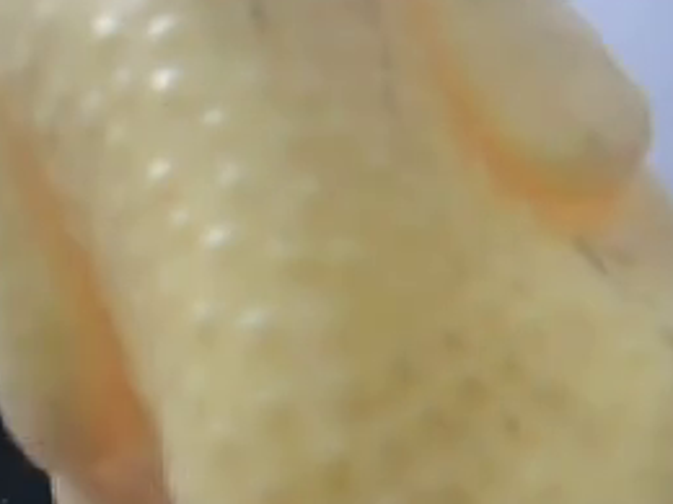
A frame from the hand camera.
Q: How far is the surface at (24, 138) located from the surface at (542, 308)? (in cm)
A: It's about 4.1 centimeters.
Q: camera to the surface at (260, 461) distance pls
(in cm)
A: Roughly 8.5 centimeters.
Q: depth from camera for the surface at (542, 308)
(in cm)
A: 9.1 centimeters from the camera.
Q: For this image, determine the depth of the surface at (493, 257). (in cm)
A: Estimated at 9.2 centimeters.
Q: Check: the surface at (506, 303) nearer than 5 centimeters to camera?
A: No.
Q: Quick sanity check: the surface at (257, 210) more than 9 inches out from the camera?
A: No.
